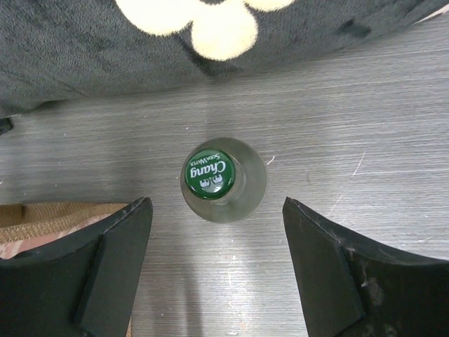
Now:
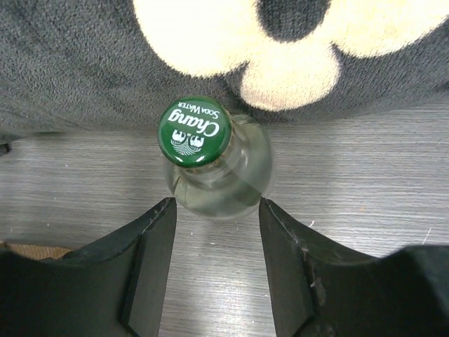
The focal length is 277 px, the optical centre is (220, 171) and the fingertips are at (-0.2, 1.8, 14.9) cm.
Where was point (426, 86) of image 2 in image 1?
[326, 30]
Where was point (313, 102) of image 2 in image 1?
[248, 49]
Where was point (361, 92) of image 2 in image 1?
[279, 38]
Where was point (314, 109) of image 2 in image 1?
[252, 56]
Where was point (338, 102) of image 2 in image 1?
[267, 48]
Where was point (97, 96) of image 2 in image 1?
[89, 59]
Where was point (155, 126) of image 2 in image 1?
[135, 84]
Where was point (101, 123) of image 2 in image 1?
[93, 85]
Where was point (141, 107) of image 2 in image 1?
[123, 65]
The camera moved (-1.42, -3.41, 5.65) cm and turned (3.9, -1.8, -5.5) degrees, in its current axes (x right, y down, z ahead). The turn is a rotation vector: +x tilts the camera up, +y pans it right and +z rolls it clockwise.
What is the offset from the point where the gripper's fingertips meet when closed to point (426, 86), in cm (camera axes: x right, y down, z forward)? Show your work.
Same point in image 1: (326, 30)
Lens distortion: small
Without the rotation = (326, 30) rotated by (-3.9, 1.8, 5.5) degrees = (345, 62)
Shift in x = 345 - 426 = -81 px
Pixels from centre = 345 - 220 = 125 px
Depth = (focal length · move right - pixels from centre · move ahead) / shift = (277 · (-1.42) - 125 · 5.65) / (-81) = (-393.34 - 706.25) / (-81) = -1099.59 / (-81) = 13.6 cm
Right of the camera ≈ 10.3 cm
Down from the camera ≈ -4.2 cm
From the fingertips = (right, down, depth) - fingertips = (10.3, -4.2, 13.6) - (-0.2, 1.8, 14.9) = (10.5, -6.0, -1.3) cm
Between the fingers? no
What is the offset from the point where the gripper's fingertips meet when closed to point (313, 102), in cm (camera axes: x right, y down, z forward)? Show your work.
Same point in image 1: (248, 49)
Lens distortion: small
Without the rotation = (248, 49) rotated by (-3.9, 1.8, 5.5) degrees = (266, 74)
Shift in x = 266 - 313 = -47 px
Pixels from centre = 266 - 220 = 46 px
Depth = (focal length · move right - pixels from centre · move ahead) / shift = (277 · (-1.42) - 46 · 5.65) / (-47) = (-393.34 - 259.9) / (-47) = -653.24 / (-47) = 13.9 cm
Right of the camera = (x - centre x) · depth / focal length = (313 - 220) · 13.9 / 277 = 4.7 cm
Down from the camera = (y - centre y) · depth / focal length = (102 - 171) · 13.9 / 277 = -3.5 cm
From the fingertips = (right, down, depth) - fingertips = (4.7, -3.5, 13.9) - (-0.2, 1.8, 14.9) = (4.9, -5.3, -1.0) cm
Between the fingers? no
